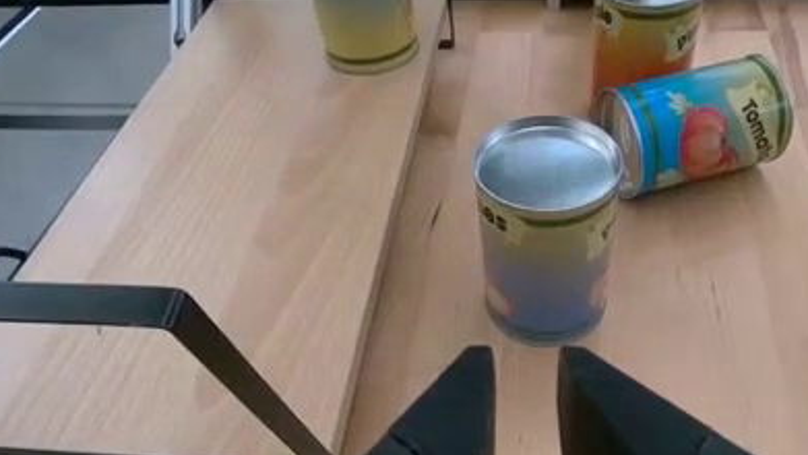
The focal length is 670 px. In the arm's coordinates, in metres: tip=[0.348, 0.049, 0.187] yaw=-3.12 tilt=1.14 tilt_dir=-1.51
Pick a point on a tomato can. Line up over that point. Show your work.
Tomato can: at (699, 125)
Going straight down, the gripper lands: below the picture
Gap right in the picture ≈ 0.110 m
Gap up in the picture ≈ 0.265 m
Picture right, in the arm's axes = (cos(yaw), sin(yaw)) = (cos(-3.12), sin(-3.12)) = (-1.000, -0.022)
Picture up, in the arm's axes = (-sin(yaw), cos(yaw)) = (0.022, -1.000)
Move = gap right × picture right + gap up × picture up = 0.110 × (-1.000, -0.022) + 0.265 × (0.022, -1.000) = (-0.104, -0.267) m
New position = tip + move = (0.348, 0.049) + (-0.104, -0.267) = (0.244, -0.218) m
Distance to move = √((-0.104)² + (-0.267)²) = 0.287 m
Already lined up (within 0.02 m)? 0.287 ≥ 0.02, so no
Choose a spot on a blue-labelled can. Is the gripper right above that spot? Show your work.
Blue-labelled can: at (546, 158)
Going straight down, the gripper lands: below the picture
Gap right in the picture ≈ 0.017 m
Gap up in the picture ≈ 0.192 m
Picture right, in the arm's axes = (cos(yaw), sin(yaw)) = (cos(-3.12), sin(-3.12)) = (-1.000, -0.022)
Picture up, in the arm's axes = (-sin(yaw), cos(yaw)) = (0.022, -1.000)
Move = gap right × picture right + gap up × picture up = 0.017 × (-1.000, -0.022) + 0.192 × (0.022, -1.000) = (-0.013, -0.192) m
New position = tip + move = (0.348, 0.049) + (-0.013, -0.192) = (0.335, -0.143) m
Distance to move = √((-0.013)² + (-0.192)²) = 0.192 m
Lined up (within 0.02 m)? 0.192 ≥ 0.02, so no
